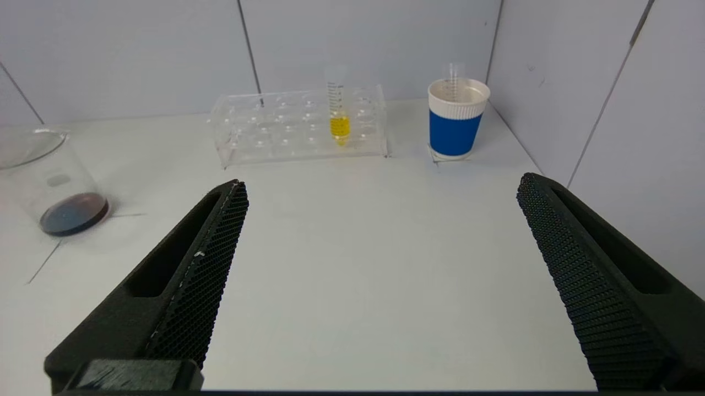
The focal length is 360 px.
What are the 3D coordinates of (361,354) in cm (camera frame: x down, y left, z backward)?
(12.7, -0.5, -29.8)

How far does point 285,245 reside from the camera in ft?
1.291

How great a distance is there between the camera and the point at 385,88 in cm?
62.9

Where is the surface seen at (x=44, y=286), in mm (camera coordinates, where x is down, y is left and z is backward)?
(86, 319, -366)

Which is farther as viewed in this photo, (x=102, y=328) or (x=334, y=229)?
(x=334, y=229)

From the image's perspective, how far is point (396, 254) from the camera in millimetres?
377

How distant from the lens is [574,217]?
98 mm

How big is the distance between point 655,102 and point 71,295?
563 mm

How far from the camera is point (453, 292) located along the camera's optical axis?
34.0 cm

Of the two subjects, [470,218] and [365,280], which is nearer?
[365,280]

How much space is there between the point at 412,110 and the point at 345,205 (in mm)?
259

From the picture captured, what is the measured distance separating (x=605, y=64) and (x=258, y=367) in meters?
0.424

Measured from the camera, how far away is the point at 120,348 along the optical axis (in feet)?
0.211

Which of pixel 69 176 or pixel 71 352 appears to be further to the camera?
pixel 69 176

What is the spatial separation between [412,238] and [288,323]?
0.157 m

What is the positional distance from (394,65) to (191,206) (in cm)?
39.0

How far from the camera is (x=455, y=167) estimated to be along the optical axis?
0.485 meters

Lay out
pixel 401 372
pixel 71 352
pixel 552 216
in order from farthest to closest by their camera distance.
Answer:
1. pixel 401 372
2. pixel 552 216
3. pixel 71 352

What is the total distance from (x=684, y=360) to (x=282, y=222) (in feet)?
1.264

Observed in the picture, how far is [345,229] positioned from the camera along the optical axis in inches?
16.07

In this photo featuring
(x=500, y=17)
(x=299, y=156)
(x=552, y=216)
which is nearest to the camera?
(x=552, y=216)

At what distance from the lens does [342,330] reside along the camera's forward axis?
315 millimetres

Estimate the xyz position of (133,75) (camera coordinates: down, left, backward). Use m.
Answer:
(-0.213, 0.369, -0.592)
